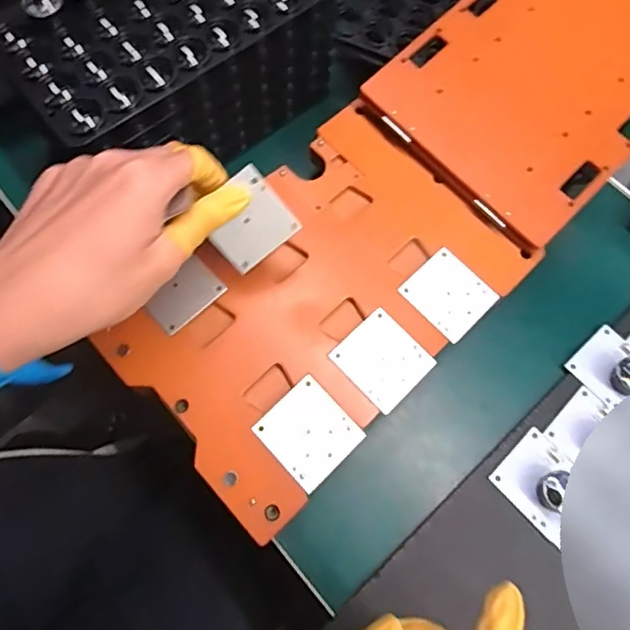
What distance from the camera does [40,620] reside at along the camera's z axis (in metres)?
0.429

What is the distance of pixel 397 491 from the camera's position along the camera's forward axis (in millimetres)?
350

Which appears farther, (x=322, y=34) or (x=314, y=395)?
(x=322, y=34)

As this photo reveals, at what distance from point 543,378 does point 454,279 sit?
0.088 metres

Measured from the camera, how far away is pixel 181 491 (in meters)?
0.462

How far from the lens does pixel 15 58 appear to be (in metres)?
0.306

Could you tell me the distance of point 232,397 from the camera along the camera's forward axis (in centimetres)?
32.7

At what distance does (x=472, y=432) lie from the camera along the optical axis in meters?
0.358

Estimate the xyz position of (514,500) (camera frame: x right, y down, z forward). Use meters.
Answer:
(0.118, 0.108, 0.341)

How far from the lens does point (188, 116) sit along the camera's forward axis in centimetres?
33.9

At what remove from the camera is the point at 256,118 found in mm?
393

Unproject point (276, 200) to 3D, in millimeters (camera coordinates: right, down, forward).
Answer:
(-22, -64, 309)

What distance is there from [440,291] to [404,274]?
0.083 feet

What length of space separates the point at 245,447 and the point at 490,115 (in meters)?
0.265

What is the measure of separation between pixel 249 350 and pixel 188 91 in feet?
0.515

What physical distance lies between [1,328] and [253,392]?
0.443ft

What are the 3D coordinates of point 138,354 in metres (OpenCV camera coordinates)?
(-0.102, 0.022, 0.332)

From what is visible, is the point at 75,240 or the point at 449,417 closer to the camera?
the point at 75,240

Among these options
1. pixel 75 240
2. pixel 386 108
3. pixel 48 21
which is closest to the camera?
pixel 75 240

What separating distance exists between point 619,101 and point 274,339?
0.281 metres

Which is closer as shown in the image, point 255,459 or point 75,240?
point 75,240

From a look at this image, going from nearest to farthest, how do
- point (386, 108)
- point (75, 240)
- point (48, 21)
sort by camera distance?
point (75, 240), point (48, 21), point (386, 108)

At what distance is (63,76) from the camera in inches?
12.06
